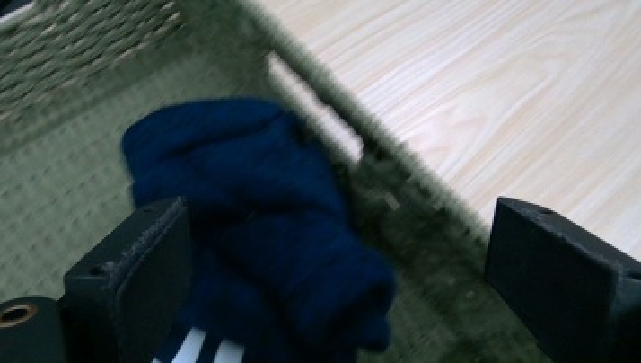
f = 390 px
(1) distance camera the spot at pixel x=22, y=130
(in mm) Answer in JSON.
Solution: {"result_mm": 298}
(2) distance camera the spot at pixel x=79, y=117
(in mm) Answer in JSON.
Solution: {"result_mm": 304}
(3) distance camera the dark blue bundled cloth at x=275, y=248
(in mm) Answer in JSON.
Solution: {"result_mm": 160}
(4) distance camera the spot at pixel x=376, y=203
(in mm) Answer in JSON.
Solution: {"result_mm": 205}
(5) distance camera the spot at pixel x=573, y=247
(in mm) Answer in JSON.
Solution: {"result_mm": 72}
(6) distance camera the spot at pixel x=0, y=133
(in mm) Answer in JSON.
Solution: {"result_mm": 297}
